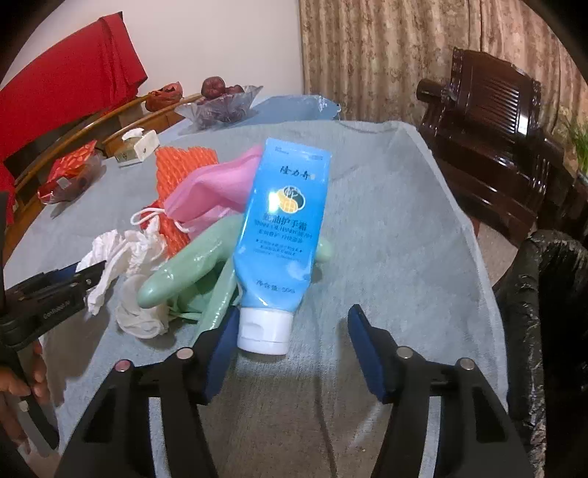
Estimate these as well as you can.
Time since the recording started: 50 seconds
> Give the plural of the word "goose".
Geese
> Which lies at a shorter distance from the camera: point [476, 274] or point [452, 255]?
Point [476, 274].
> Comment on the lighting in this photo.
Bright, fairly even indoor light
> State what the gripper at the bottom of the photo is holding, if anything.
Nothing; its fingers are open
> Could you estimate how far the point at pixel [190, 272] is from the camera in inches?
4.8 inches.
> Is point [398, 305] farther from the camera than point [350, 110], or is it the other way around?
Point [350, 110].
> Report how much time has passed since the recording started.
50 seconds have passed since the recording started.
> Where along the depth axis is the blue cream tube at pixel [282, 224], counting from the camera in inches?
5.0 inches.
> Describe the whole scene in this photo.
A long table with a grey-blue cover holds a blue tube with a white cap, next to a pile of green, pink, white and orange-red soft items. Behind it are a clear bowl with dark red fruit, a tissue box and a red package. A dark brown chair and patterned curtains are in the background, and black gripper parts show at the bottom.
